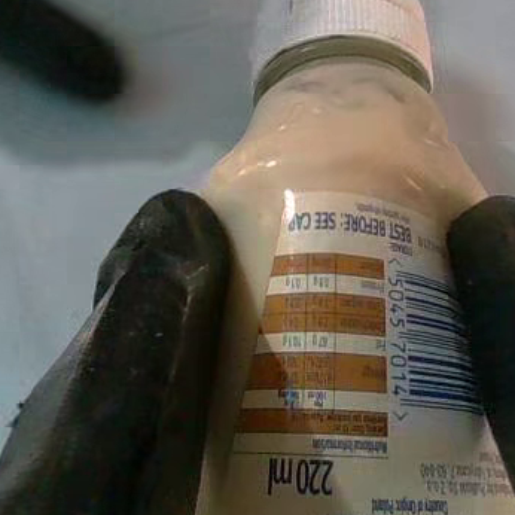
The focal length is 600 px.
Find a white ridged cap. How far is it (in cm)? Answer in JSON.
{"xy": [346, 0], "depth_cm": 11.7}
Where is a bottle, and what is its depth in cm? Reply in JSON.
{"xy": [353, 457], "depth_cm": 7.2}
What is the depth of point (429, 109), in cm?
10.9
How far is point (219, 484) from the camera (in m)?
0.074
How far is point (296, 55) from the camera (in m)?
0.113
